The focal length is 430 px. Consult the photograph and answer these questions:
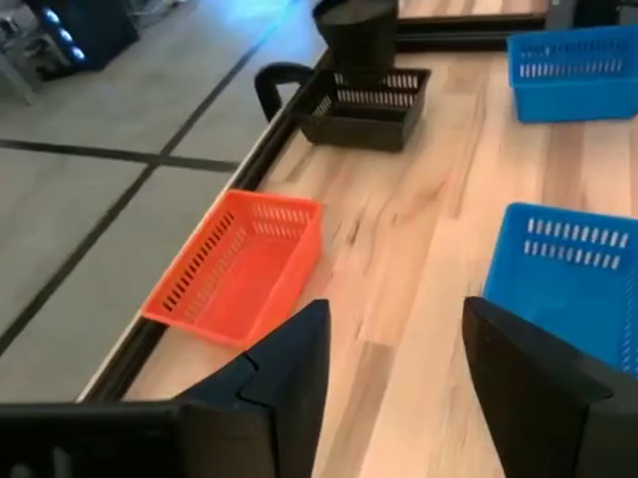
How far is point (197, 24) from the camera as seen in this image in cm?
322.6

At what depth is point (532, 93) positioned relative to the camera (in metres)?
0.456

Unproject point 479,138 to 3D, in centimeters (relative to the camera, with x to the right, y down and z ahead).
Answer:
(18.9, -11.8, 49.4)

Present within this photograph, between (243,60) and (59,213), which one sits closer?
(59,213)

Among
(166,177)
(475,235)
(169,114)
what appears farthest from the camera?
(169,114)

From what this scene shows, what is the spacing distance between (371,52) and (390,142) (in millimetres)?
155

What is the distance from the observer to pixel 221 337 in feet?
1.118

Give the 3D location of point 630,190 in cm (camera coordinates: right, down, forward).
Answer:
(30.4, -4.7, 39.3)

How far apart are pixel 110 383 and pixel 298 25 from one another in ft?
9.325

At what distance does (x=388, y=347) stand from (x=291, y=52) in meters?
2.553

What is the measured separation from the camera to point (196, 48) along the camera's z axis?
2963 millimetres

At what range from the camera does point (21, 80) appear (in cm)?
295.0

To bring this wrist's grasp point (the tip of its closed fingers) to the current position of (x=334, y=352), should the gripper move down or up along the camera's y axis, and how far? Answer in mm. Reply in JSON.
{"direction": "down", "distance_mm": 78}

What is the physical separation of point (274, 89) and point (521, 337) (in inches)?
24.77

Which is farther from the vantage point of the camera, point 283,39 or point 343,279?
point 283,39

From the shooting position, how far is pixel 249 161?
551mm

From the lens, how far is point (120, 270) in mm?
1745

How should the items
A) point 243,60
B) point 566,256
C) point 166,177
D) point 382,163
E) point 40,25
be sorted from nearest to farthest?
point 566,256
point 382,163
point 166,177
point 243,60
point 40,25

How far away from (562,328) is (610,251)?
0.076 meters

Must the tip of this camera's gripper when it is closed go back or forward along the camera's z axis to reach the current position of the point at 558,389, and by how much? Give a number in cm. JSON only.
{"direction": "back", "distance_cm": 4.7}

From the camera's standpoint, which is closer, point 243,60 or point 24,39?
point 243,60

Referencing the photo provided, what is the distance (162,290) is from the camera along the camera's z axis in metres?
0.394

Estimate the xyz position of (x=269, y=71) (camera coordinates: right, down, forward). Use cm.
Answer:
(-7.1, -24.3, 63.3)

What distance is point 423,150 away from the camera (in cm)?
50.5

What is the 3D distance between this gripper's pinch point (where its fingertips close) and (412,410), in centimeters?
24.7

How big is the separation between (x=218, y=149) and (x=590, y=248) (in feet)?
6.487

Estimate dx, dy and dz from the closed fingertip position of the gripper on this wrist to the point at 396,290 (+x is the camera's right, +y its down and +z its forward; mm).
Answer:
(53, 27, 286)
